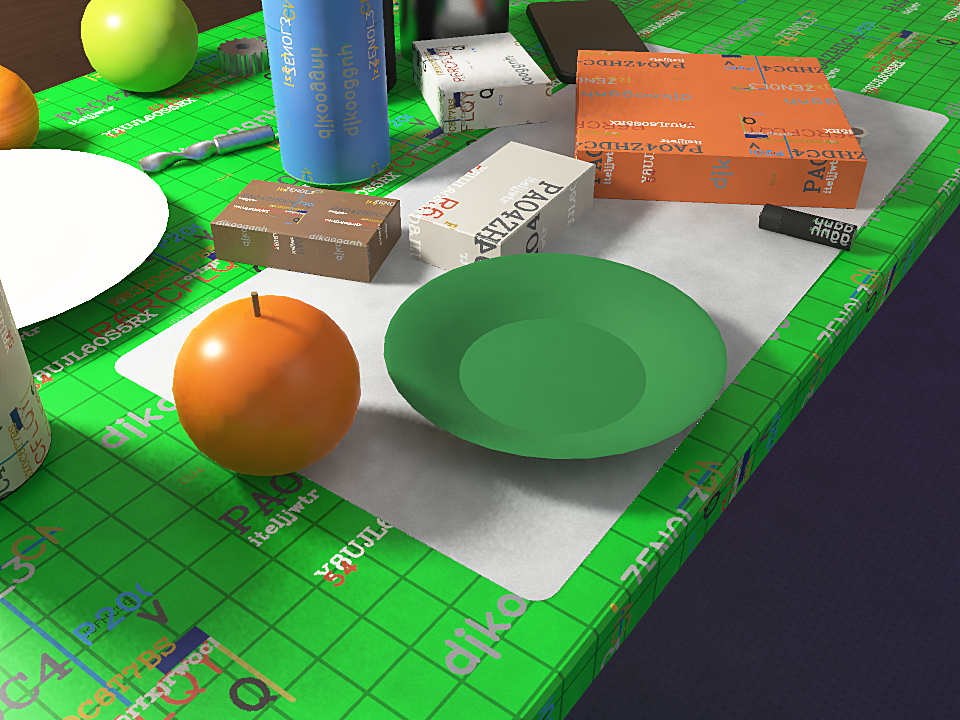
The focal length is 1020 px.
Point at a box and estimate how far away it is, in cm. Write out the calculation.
Location: (308, 230)
Edge pixels: (216, 217), (395, 243)
Size in pixels = √((395 − 216)² + (243 − 217)²) = 181 px
Real size ≈ 9.4 cm
Depth = focal length × real size ÷ size in pixels = 1020 × 9.4 ÷ 181 = 53.0 cm
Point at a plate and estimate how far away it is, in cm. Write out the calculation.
Location: (555, 355)
Edge pixels: (384, 356), (726, 356)
Size in pixels = 726 − 384 = 342 px
Real size ≈ 14.8 cm
Depth = focal length × real size ÷ size in pixels = 1020 × 14.8 ÷ 342 = 44.1 cm
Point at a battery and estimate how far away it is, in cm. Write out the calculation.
Location: (807, 227)
Edge pixels: (759, 215), (854, 239)
Size in pixels = √((854 − 759)² + (239 − 215)²) = 98 px
Real size ≈ 5.1 cm
Depth = focal length × real size ÷ size in pixels = 1020 × 5.1 ÷ 98 = 53.1 cm
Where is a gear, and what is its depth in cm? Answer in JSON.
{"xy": [243, 56], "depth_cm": 73.2}
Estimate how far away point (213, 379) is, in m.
0.37
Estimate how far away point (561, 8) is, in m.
0.83
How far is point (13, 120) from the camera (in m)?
0.60
